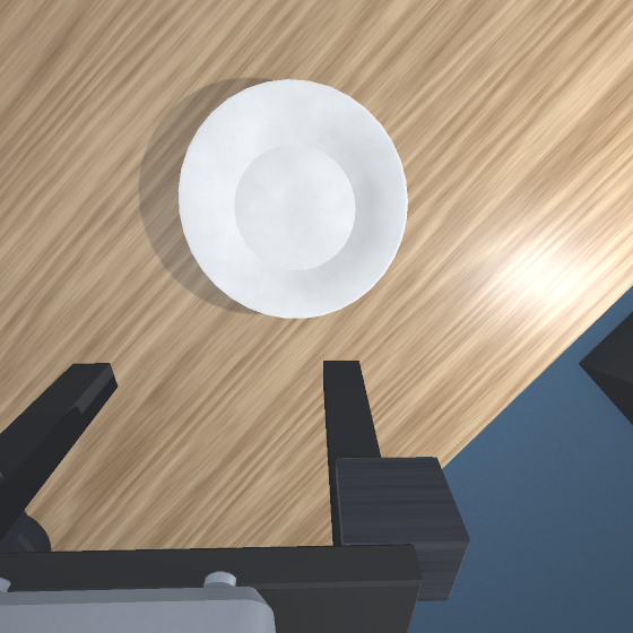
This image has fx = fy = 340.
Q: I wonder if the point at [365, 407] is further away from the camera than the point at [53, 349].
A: no
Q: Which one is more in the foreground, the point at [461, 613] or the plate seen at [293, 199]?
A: the plate seen at [293, 199]
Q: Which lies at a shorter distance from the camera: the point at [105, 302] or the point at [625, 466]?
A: the point at [105, 302]
